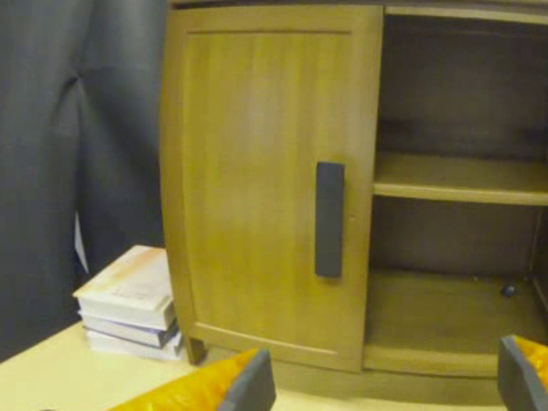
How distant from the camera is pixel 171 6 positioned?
553 mm

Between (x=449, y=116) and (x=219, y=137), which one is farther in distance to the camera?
(x=449, y=116)

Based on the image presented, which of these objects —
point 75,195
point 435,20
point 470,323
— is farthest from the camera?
point 75,195

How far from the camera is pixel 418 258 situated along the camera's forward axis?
0.960m

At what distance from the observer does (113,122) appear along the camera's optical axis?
49.09 inches

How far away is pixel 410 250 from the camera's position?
0.959 metres

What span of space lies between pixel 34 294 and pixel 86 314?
1.561 ft

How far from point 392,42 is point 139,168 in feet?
2.788

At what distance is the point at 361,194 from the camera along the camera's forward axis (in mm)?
535

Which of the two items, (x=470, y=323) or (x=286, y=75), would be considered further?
(x=470, y=323)

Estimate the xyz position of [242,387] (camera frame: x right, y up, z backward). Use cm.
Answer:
(-1.4, -7.0, -13.4)

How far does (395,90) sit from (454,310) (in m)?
0.531

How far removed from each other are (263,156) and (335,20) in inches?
8.64

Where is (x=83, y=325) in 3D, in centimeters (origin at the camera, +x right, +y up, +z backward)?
(-41.3, -29.7, -82.0)

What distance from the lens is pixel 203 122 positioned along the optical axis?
583 mm

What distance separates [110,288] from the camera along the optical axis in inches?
32.74

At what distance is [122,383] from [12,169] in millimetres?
715

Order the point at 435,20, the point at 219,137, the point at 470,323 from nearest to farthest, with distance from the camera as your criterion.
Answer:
the point at 435,20, the point at 219,137, the point at 470,323

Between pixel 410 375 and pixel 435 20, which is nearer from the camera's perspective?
pixel 435 20

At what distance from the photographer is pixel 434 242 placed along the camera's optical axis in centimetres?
93.4

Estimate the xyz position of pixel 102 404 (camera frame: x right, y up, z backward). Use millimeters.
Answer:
(-321, -402, -638)

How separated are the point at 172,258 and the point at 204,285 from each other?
0.231 feet

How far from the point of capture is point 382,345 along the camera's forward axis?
672 mm
